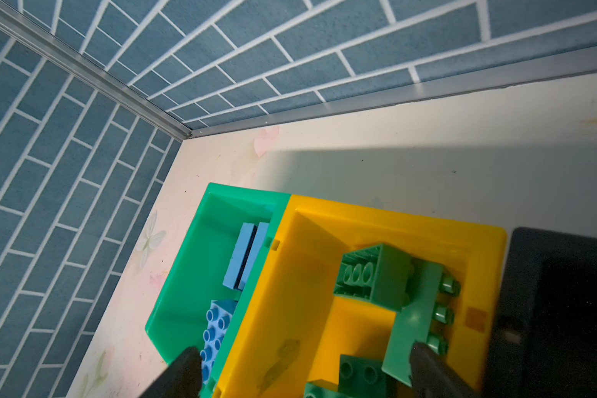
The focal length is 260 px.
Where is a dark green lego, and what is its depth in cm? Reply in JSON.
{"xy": [376, 270], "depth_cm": 14.6}
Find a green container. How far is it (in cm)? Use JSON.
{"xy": [260, 202], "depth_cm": 20.4}
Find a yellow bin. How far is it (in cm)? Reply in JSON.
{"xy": [304, 326], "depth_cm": 19.2}
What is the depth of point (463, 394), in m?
0.069
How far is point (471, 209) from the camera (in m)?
0.182
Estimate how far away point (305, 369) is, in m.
0.199
